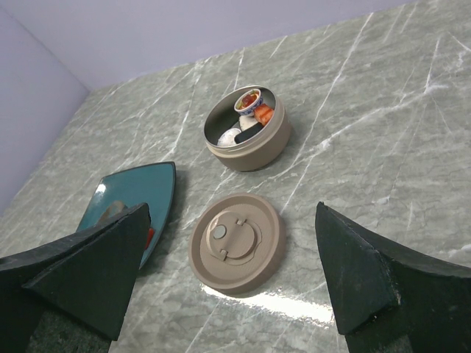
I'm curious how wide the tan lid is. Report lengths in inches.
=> To grasp the tan lid, the gripper must open about 4.4 inches.
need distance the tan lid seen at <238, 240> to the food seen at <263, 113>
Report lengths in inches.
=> The distance of the tan lid seen at <238, 240> from the food seen at <263, 113> is about 6.4 inches.
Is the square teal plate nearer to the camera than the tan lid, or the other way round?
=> Of the square teal plate and the tan lid, the one nearer the lens is the tan lid.
